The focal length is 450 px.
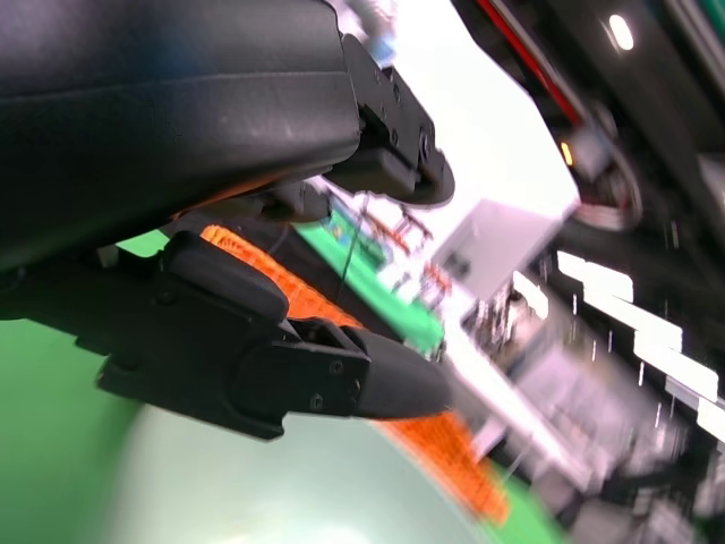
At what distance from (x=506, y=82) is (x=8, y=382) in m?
2.295

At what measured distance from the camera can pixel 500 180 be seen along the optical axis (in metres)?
2.242

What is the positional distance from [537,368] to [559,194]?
3.625 metres

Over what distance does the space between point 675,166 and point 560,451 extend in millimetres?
3828

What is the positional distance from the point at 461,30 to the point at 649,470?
2037 millimetres

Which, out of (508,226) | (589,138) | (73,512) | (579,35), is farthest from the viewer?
(589,138)

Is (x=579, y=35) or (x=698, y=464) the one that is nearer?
(x=698, y=464)

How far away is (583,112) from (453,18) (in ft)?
9.379

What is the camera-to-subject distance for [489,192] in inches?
88.16

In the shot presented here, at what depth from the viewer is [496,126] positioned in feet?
7.038

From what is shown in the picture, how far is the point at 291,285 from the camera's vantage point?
0.409m

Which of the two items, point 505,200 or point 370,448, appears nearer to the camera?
point 370,448

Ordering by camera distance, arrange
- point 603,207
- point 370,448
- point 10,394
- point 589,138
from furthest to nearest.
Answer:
point 603,207
point 589,138
point 370,448
point 10,394

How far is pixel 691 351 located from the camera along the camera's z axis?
18.482 feet

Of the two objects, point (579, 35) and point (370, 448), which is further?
point (579, 35)

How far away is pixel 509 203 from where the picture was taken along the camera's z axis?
158.5 centimetres

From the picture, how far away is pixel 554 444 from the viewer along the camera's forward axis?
1.345 m

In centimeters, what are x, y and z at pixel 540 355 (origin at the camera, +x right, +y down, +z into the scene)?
(211.6, 101.5, 546.5)

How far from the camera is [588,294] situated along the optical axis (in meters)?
5.381

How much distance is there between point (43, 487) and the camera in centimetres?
19.1

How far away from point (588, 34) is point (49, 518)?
448.8cm

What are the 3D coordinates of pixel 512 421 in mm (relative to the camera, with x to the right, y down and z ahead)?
(380, 394, 1177)

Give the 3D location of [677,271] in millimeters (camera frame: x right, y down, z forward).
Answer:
(3510, -22, 4983)
